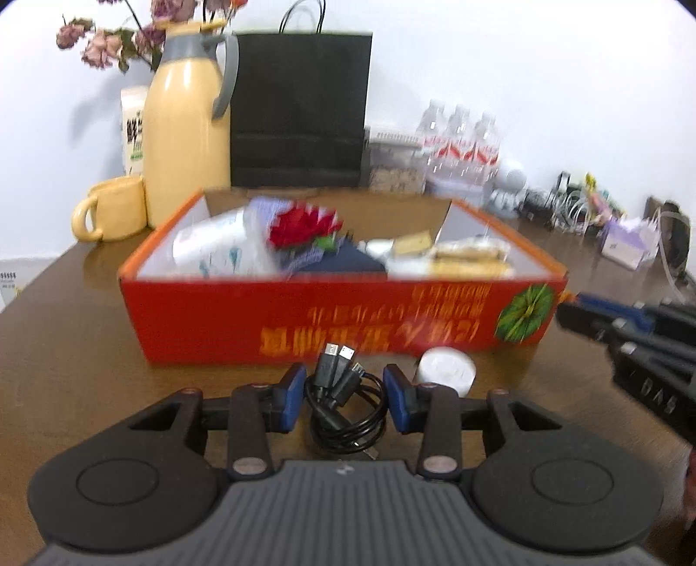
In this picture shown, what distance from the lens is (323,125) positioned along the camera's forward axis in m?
0.51

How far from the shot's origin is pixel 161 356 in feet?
0.63

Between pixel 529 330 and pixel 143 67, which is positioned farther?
pixel 143 67

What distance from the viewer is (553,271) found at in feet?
0.77

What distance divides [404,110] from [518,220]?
35.2 centimetres

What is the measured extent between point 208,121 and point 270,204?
176mm

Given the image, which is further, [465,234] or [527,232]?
[527,232]

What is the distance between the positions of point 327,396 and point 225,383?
0.09 metres

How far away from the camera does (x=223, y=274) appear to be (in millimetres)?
215

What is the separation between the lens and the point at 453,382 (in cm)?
20.1

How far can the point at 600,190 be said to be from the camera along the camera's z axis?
70.8 centimetres

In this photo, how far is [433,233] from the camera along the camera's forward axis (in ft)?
1.41

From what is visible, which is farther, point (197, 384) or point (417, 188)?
point (417, 188)

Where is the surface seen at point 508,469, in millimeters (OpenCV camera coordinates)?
(33, 37, 53)

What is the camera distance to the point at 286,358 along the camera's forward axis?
0.21 m

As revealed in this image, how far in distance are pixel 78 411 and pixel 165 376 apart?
71 mm

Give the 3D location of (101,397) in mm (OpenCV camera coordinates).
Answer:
(-164, 71, 163)

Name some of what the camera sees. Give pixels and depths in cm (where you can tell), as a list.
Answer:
- white puck (446, 368): 21.2 cm
- red box (305, 321): 19.4 cm
- coiled black cable (346, 403)
